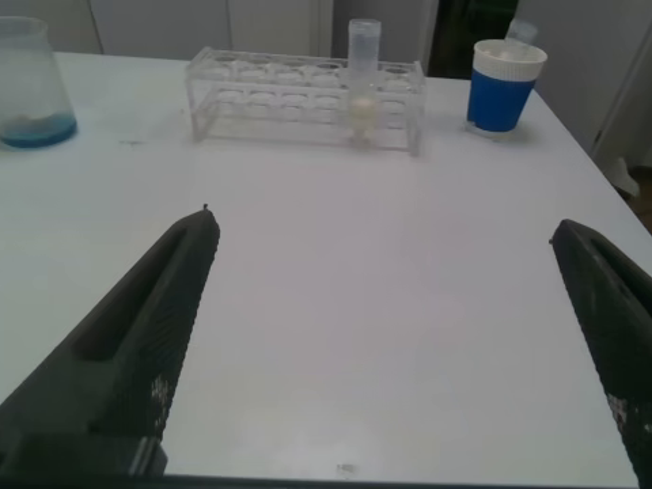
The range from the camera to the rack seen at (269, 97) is 48.5 centimeters.
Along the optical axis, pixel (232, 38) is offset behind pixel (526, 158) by 85.2 centimeters.
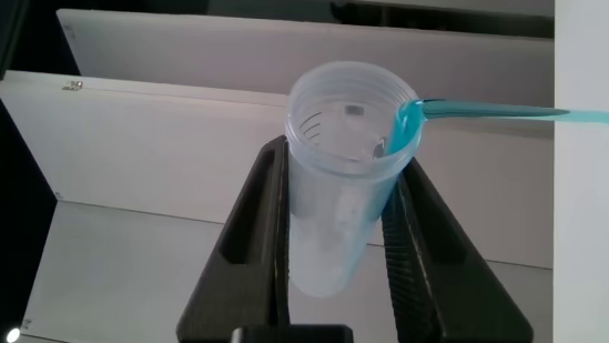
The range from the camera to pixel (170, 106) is 88.8 centimeters.
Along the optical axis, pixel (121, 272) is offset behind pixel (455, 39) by 19.3 centimeters.
